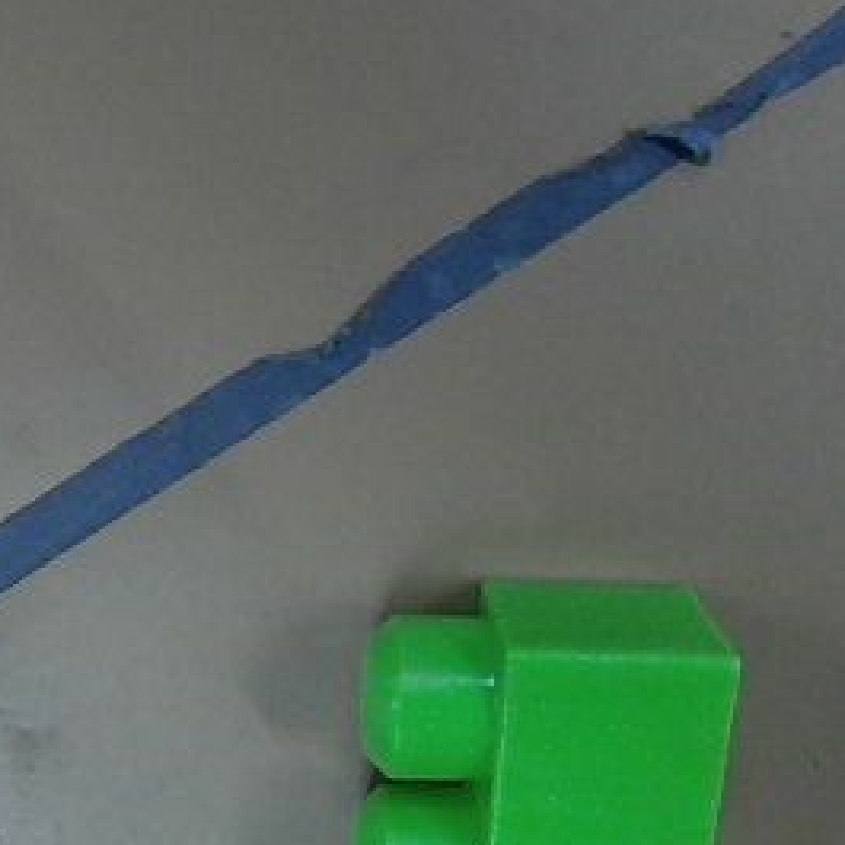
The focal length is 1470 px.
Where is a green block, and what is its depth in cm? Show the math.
Position in the image: (550, 731)
Endpoints: (391, 778), (719, 797)
Apparent size = sqrt((719 - 391)^2 + (797 - 778)^2) = 329 px
Real size: about 5.7 cm
Distance from the camera = focal length * real size / apparent size = 1470 * 5.7 / 329 = 25.5 cm
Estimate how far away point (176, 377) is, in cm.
24.0
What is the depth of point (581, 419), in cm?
24.9
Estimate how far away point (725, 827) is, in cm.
27.7
